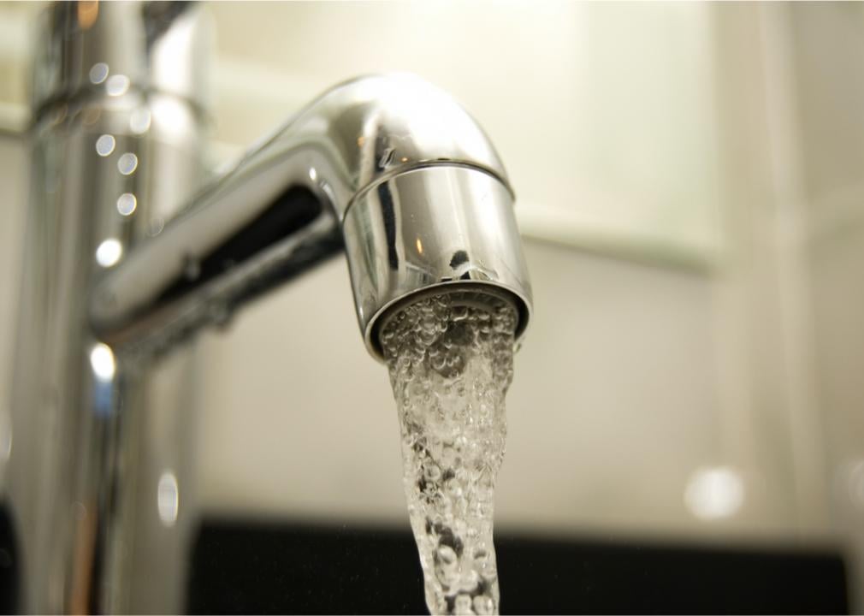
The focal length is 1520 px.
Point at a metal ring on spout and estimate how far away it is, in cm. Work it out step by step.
Position in the image: (434, 243)
Edges: (349, 257), (517, 229)
Apparent size = √((517 - 349)² + (257 - 229)²) = 170 px
True size ≈ 2.5 cm
Distance = focal length × true size / apparent size = 1520 × 2.5 / 170 = 22.4 cm
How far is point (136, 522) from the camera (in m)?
0.314
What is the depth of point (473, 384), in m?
0.228
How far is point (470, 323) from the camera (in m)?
0.227
